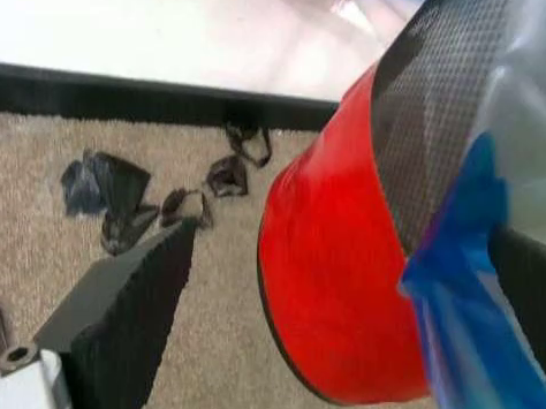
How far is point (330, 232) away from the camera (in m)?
0.243

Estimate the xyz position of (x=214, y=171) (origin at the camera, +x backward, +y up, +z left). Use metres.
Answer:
(-0.523, 0.033, 0.078)

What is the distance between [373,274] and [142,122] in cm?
38.8

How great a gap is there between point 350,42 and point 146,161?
29.8 cm

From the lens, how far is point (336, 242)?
23.8 cm

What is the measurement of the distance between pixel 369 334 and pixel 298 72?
0.365 m

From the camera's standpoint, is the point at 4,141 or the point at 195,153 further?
the point at 195,153

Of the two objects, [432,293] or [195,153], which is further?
[195,153]

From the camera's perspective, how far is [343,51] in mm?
534

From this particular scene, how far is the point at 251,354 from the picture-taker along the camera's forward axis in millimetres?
430

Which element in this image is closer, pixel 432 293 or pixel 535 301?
pixel 535 301

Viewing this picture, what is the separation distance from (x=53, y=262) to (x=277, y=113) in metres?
0.325

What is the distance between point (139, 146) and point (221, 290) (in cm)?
17.5

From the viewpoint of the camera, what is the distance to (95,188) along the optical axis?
1.466 feet

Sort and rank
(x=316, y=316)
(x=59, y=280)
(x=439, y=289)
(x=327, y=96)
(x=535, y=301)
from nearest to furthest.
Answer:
1. (x=535, y=301)
2. (x=439, y=289)
3. (x=316, y=316)
4. (x=59, y=280)
5. (x=327, y=96)

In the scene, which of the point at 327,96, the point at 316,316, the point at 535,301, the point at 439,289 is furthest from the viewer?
the point at 327,96

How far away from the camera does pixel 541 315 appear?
92mm

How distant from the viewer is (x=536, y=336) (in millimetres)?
94

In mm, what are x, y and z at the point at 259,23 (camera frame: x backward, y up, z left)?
(-465, 163, 15)

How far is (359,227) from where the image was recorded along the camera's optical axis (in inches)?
8.64

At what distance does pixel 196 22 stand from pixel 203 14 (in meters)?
0.011

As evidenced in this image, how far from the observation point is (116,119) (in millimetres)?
493

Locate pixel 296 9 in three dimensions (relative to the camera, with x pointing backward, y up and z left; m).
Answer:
(-0.455, 0.173, -0.029)
